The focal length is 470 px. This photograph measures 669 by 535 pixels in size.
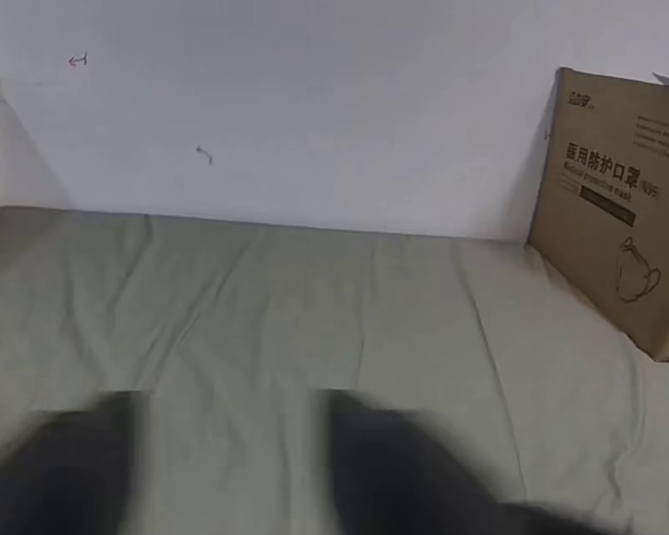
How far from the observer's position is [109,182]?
3.586 ft

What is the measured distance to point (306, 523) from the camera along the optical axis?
1.445 ft

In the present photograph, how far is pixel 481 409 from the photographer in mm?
645

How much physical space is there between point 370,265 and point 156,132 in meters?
0.60

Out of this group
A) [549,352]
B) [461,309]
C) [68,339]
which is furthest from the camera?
[461,309]

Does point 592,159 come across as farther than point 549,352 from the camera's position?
Yes

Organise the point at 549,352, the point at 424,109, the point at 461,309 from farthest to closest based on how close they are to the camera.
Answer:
1. the point at 424,109
2. the point at 461,309
3. the point at 549,352

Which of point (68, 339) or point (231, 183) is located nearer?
point (68, 339)

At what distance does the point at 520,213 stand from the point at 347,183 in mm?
527

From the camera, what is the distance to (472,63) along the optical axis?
1.11 meters

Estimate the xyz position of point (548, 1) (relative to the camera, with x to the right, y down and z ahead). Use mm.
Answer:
(605, -666, 1057)

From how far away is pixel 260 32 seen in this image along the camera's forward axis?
1.00 m

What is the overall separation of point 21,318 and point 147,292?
22.7 centimetres

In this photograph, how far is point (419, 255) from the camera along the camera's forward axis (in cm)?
113.3

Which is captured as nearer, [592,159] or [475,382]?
[475,382]

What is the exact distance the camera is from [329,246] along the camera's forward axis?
1099mm

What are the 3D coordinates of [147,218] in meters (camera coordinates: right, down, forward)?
(-0.463, -0.117, 1.105)

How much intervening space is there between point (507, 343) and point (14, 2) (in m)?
1.33

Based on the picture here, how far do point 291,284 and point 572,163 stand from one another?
0.80 metres

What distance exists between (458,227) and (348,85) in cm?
49.6

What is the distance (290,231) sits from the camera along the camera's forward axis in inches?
45.35

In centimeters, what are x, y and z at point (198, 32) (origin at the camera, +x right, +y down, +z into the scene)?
(-30.1, -54.7, 97.2)

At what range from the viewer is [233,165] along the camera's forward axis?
112.6 cm
